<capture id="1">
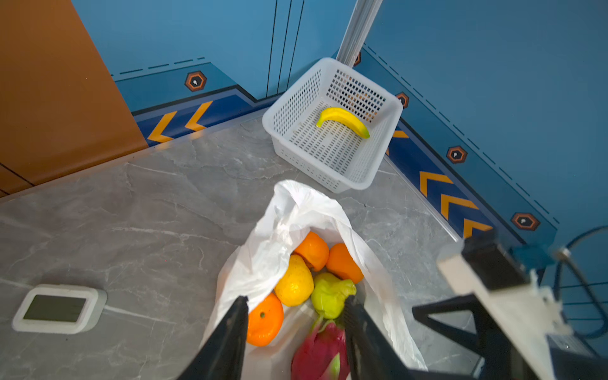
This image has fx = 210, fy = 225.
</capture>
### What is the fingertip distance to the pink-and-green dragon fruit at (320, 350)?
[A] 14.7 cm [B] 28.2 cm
[B]

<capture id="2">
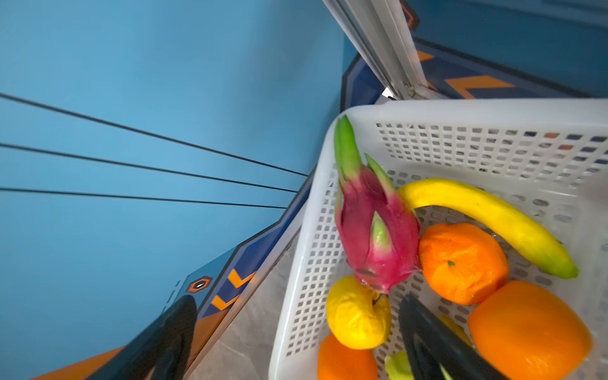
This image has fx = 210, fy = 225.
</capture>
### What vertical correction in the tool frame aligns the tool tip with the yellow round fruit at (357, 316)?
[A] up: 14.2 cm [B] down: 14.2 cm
[B]

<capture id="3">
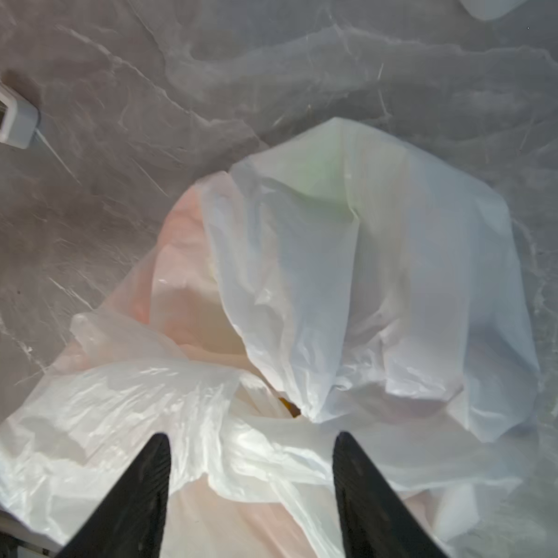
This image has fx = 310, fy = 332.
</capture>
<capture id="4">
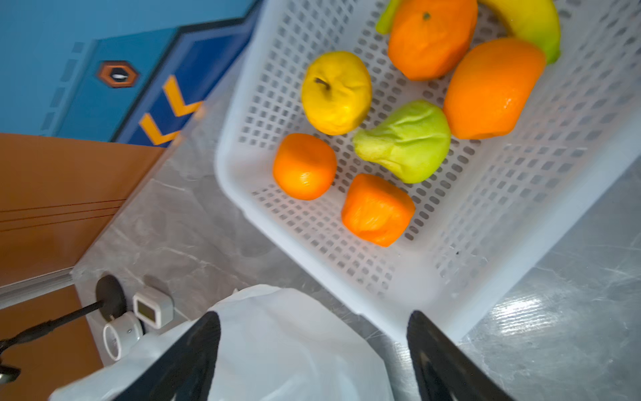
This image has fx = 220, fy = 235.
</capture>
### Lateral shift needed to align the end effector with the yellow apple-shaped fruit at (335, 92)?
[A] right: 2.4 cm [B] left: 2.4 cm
[A]

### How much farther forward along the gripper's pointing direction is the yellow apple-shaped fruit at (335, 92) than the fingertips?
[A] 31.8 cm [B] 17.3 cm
[B]

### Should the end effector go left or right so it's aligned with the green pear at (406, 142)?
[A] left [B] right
[B]

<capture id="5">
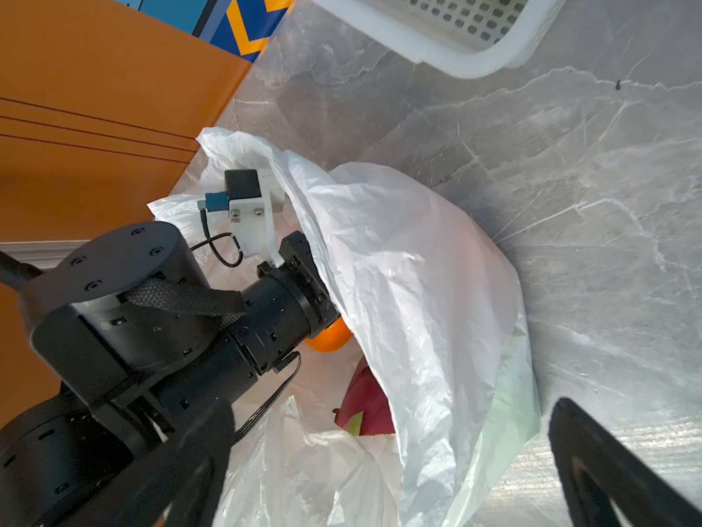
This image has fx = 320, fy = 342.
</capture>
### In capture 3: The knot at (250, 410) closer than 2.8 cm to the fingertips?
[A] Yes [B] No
[B]

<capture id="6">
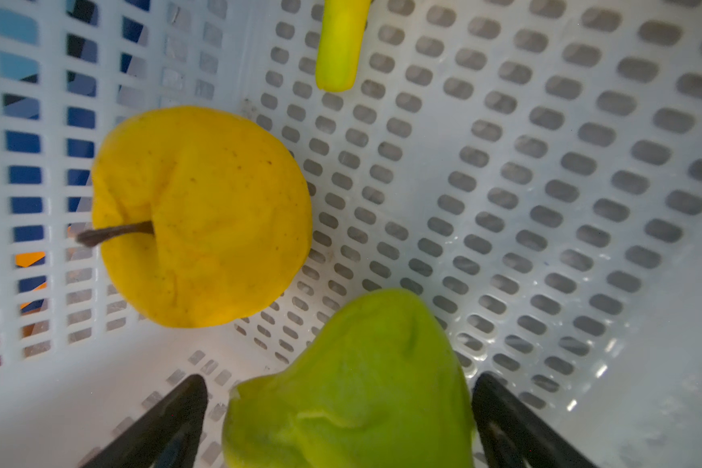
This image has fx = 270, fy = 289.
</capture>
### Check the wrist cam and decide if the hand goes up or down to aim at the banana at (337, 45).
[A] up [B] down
[A]

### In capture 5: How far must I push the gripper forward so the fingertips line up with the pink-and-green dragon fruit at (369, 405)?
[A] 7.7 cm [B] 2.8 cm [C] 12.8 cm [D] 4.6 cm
[C]

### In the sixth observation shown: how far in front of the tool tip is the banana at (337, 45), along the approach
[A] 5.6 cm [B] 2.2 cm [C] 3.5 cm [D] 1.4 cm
[A]

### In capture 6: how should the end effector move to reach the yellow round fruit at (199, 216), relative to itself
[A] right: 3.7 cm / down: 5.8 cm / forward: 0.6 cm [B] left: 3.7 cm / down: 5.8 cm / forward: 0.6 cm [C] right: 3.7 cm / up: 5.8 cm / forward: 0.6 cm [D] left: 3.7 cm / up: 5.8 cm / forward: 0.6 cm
[D]

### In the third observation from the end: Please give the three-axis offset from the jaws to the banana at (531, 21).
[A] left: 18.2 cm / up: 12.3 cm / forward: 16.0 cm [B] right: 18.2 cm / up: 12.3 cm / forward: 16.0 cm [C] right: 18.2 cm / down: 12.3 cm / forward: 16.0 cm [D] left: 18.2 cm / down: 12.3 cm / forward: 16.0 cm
[B]

